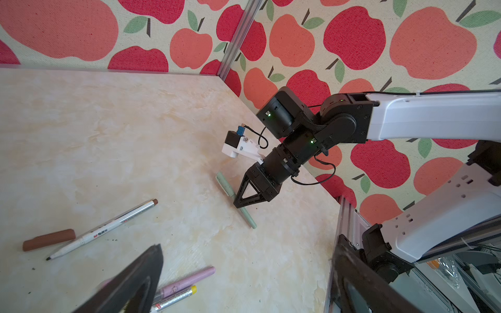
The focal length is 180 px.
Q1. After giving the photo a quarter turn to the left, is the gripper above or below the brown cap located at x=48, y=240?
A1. above

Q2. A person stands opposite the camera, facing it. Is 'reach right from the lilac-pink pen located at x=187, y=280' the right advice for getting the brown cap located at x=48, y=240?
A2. yes

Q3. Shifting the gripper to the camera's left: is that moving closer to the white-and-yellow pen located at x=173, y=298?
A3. yes

